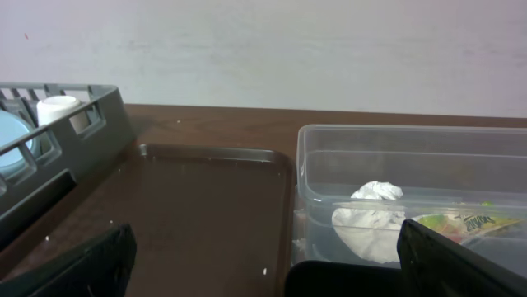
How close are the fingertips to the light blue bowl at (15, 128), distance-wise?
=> That's about 0.405 m.
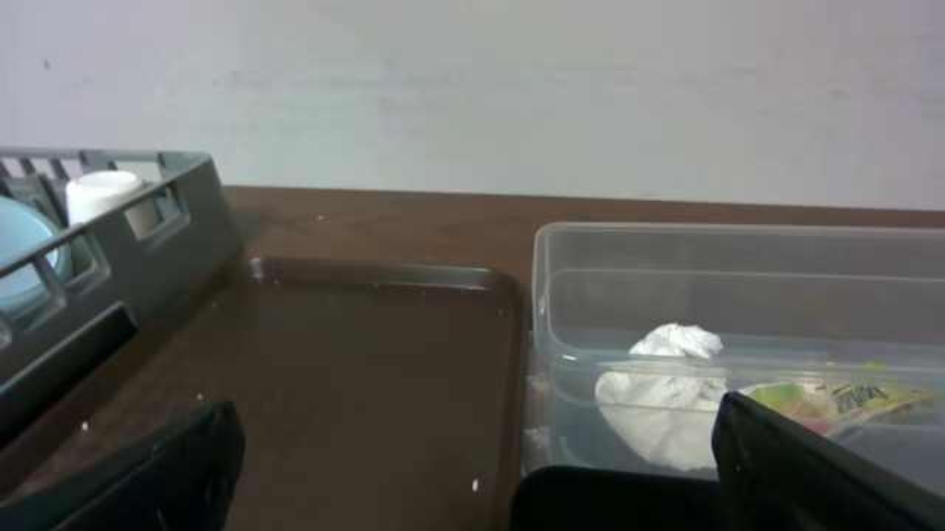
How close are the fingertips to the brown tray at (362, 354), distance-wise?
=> That's about 0.278 m.
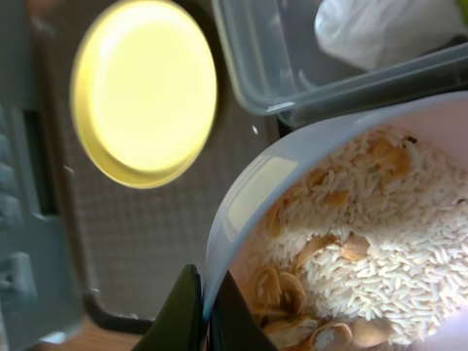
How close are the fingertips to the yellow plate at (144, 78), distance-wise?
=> That's about 0.273 m.
